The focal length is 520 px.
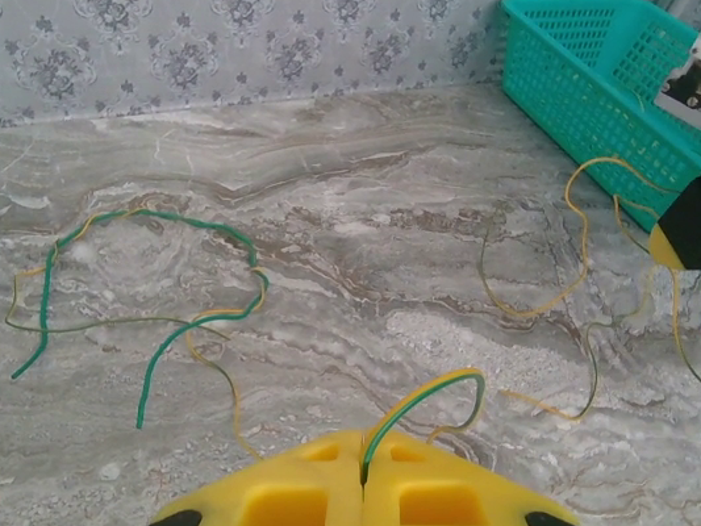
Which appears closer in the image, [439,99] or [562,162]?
[562,162]

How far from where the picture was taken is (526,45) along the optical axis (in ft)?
1.908

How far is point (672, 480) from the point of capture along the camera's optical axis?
0.355m

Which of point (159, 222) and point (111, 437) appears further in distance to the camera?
point (159, 222)

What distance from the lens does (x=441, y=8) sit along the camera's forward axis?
594mm

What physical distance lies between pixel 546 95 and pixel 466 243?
0.241m

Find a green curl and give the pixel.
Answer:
[171,216]

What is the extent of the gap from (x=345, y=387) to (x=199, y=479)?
110 millimetres

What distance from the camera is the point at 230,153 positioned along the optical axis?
0.494 meters

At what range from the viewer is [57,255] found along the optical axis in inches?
15.10

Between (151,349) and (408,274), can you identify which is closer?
(151,349)

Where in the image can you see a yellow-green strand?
[425, 395]

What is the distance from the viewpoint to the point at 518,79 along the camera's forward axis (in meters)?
0.623

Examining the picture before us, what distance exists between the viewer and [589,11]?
0.666 m

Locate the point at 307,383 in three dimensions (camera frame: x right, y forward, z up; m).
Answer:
(-0.030, 0.354, -0.083)

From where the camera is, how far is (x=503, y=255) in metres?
0.472

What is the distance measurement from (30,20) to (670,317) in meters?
0.610

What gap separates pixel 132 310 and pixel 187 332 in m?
0.043

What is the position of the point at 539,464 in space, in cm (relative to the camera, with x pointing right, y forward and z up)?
(12.8, 34.6, -13.7)
